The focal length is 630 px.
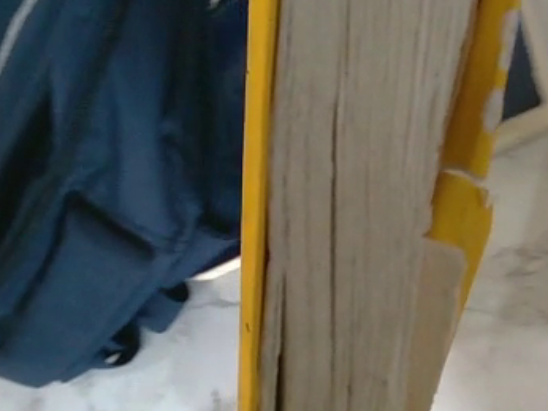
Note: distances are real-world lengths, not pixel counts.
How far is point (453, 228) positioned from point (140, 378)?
312 millimetres

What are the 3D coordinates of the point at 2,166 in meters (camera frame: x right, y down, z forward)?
(-0.131, -0.018, 0.311)

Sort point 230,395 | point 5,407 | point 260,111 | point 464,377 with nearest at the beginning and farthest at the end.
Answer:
point 260,111
point 464,377
point 230,395
point 5,407

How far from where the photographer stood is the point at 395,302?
61 mm

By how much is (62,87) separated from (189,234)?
0.08 meters

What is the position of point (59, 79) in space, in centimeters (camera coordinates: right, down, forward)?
(-8.2, -4.8, 25.0)

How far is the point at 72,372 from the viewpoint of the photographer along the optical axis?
33.4 centimetres

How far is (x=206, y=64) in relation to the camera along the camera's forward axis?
292 mm

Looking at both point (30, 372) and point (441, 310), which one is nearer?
point (441, 310)

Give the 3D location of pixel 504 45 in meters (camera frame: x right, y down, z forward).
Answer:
(0.023, -0.016, 0.062)

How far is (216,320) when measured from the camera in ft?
1.02

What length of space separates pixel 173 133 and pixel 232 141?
1.58 inches

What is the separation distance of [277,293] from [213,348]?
0.26 m

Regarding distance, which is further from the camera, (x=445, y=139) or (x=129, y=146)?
(x=129, y=146)

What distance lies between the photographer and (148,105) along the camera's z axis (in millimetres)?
256

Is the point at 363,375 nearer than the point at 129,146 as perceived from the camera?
Yes

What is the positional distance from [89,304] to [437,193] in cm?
23.8

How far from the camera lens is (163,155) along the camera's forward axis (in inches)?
10.38

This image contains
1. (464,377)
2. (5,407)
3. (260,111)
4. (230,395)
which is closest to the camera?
(260,111)

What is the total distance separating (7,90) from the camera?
0.33 metres

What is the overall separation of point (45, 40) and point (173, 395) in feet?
0.61

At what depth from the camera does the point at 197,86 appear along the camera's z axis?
0.920 feet

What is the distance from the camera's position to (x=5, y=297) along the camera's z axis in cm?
29.0
